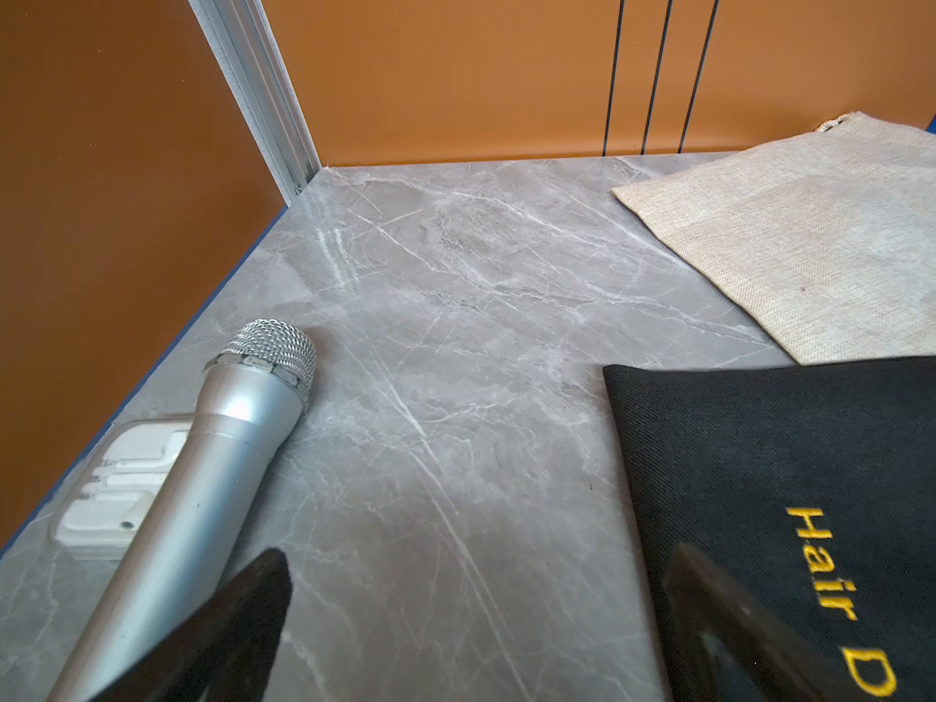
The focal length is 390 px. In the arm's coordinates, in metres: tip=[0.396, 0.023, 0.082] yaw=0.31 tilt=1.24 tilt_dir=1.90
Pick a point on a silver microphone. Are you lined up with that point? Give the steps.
Silver microphone: at (217, 456)
Spot straight below the gripper: (496, 630)
Error right in the image: about -0.114 m
Error up in the image: about 0.054 m
Image right, in the arm's axes = (cos(yaw), sin(yaw)) = (cos(0.31), sin(0.31)) = (0.952, 0.305)
Image up, in the arm's axes = (-sin(yaw), cos(yaw)) = (-0.305, 0.952)
Move = error right * image right + error up * image up = -0.114 * (0.952, 0.305) + 0.054 * (-0.305, 0.952) = (-0.125, 0.017) m
New position = tip + move = (0.396, 0.023) + (-0.125, 0.017) = (0.271, 0.040) m
Length of the move = sqrt((-0.125)^2 + 0.017^2) = 0.126 m
Lined up (within 0.02 m)? 0.126 >= 0.02, so no
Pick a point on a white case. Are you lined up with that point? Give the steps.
White case: at (113, 485)
Spot straight below the gripper: (496, 630)
Error right in the image: about -0.178 m
Error up in the image: about 0.055 m
Image right, in the arm's axes = (cos(yaw), sin(yaw)) = (cos(0.31), sin(0.31)) = (0.952, 0.305)
Image up, in the arm's axes = (-sin(yaw), cos(yaw)) = (-0.305, 0.952)
Move = error right * image right + error up * image up = -0.178 * (0.952, 0.305) + 0.055 * (-0.305, 0.952) = (-0.186, -0.002) m
New position = tip + move = (0.396, 0.023) + (-0.186, -0.002) = (0.210, 0.021) m
Length of the move = sqrt((-0.186)^2 + (-0.002)^2) = 0.186 m
Lined up (within 0.02 m)? 0.186 >= 0.02, so no
